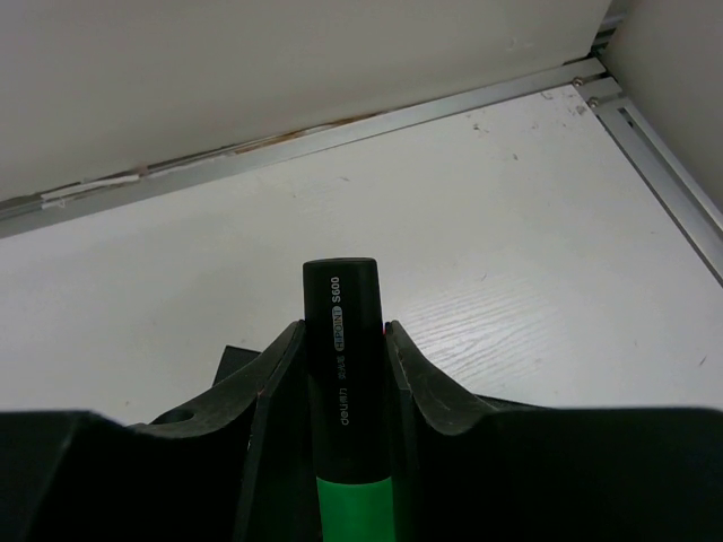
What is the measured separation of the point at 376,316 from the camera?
0.14 meters

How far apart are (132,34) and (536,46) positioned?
0.36 m

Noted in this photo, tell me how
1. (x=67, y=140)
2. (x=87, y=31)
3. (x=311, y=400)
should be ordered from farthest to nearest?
(x=67, y=140) → (x=87, y=31) → (x=311, y=400)

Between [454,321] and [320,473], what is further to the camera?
[454,321]

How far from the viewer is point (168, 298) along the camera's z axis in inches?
13.08

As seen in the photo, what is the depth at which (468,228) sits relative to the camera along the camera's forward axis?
0.36 metres

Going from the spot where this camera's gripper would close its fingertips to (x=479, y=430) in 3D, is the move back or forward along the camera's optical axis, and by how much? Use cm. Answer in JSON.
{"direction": "back", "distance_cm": 11.3}

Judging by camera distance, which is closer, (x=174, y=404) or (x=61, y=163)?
(x=174, y=404)

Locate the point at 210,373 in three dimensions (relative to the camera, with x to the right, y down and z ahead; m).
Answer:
(-0.106, 0.069, 0.309)

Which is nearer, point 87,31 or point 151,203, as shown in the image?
point 87,31

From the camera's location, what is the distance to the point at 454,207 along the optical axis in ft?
1.20

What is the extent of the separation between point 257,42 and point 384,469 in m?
0.32

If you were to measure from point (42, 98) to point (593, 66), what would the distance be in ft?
1.64

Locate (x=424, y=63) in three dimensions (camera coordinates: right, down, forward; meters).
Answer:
(0.055, -0.192, 0.405)

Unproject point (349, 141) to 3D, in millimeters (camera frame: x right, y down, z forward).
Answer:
(-13, -119, 402)

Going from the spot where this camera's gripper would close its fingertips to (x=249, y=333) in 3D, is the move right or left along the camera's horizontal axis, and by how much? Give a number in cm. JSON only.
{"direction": "left", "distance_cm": 7.7}

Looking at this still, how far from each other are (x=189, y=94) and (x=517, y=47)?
0.30 metres

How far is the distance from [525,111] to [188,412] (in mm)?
420

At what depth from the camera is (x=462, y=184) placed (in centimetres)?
37.6

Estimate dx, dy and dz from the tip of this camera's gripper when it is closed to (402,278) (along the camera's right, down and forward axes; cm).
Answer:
(3.5, -1.6, 19.0)

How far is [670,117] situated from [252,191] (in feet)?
1.29

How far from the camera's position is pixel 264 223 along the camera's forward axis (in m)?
0.36

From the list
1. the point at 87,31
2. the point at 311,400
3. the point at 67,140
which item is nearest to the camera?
the point at 311,400

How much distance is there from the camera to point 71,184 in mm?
383

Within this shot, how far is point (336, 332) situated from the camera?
0.436 ft

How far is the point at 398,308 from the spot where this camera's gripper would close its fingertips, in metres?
0.18

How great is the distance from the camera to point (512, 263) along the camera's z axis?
1.132ft
